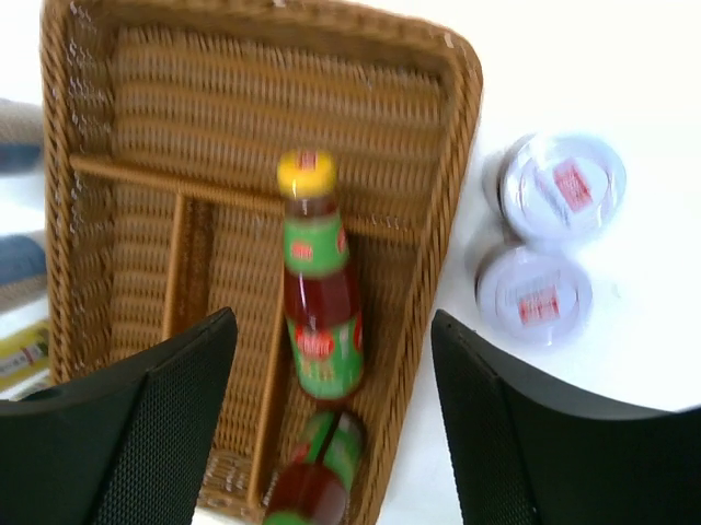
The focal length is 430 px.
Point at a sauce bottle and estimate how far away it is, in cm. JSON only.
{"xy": [322, 295], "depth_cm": 27.0}
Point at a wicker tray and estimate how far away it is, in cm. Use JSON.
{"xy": [179, 98], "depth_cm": 33.5}
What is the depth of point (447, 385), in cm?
12.3
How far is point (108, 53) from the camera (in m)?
0.33
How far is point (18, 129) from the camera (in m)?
0.32
